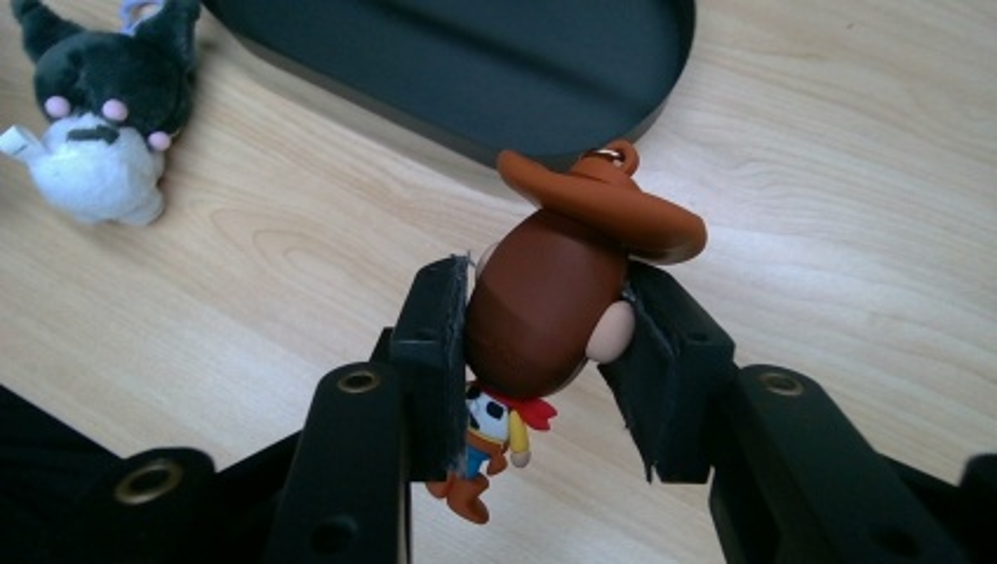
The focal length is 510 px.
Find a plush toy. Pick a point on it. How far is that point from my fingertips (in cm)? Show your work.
Where the fingertips would meet: pixel (538, 311), depth ≈ 11.2 cm
Plush toy: pixel (111, 76), depth ≈ 25.9 cm
Ahead = object depth - fingertip depth = 25.9 - 11.2 = 14.7 cm
Right of the fingertips ≈ -20.6 cm
Down from the fingertips ≈ -11.1 cm
Straight-line distance = sqrt(ahead^2 + right^2 + down^2) = sqrt(14.7^2 + (-20.6)^2 + (-11.1)^2) = 27.6 cm
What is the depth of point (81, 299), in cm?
28.9
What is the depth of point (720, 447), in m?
0.072
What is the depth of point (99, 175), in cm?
24.9
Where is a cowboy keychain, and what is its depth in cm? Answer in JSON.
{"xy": [549, 311], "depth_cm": 8.7}
